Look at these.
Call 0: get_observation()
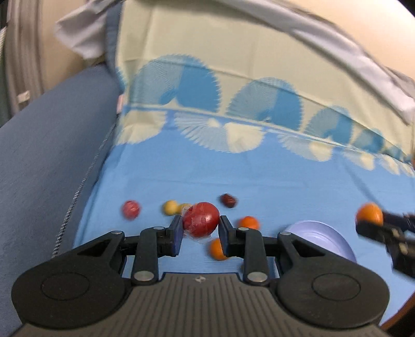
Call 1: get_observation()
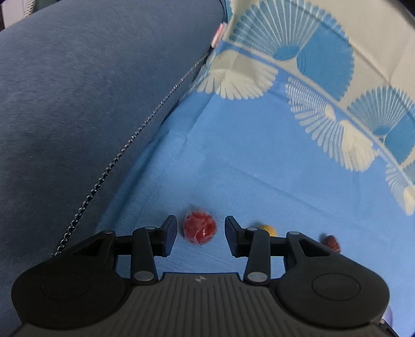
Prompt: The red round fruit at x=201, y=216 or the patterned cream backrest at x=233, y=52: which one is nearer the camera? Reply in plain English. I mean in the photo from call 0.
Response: In the comparison between the red round fruit at x=201, y=216 and the patterned cream backrest at x=233, y=52, the closer to the camera is the red round fruit.

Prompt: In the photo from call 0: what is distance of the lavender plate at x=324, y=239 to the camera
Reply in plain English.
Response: In camera coordinates, the lavender plate at x=324, y=239 has a depth of 32.7 centimeters.

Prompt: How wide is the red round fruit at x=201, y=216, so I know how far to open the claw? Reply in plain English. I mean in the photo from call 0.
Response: The real width of the red round fruit at x=201, y=216 is roughly 3.1 centimeters.

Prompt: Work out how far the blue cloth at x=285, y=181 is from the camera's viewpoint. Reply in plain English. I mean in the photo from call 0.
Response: The camera is separated from the blue cloth at x=285, y=181 by 45.2 centimeters.

